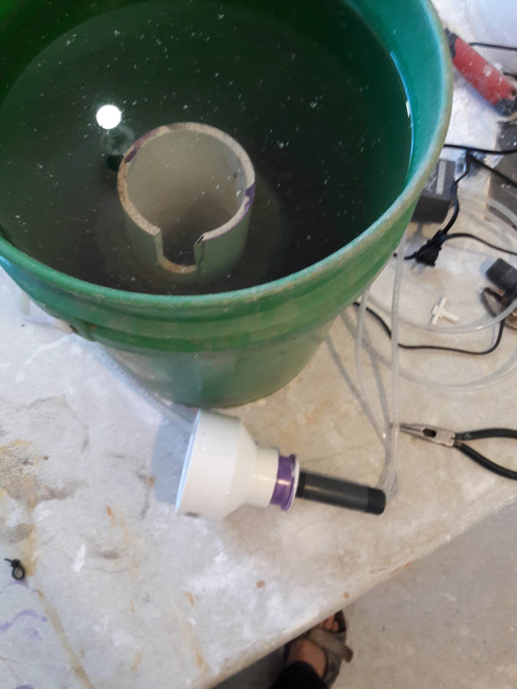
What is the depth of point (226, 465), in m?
0.520
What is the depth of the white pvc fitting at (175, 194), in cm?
42.2
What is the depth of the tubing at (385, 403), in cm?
56.7
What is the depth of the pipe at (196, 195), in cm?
42.2
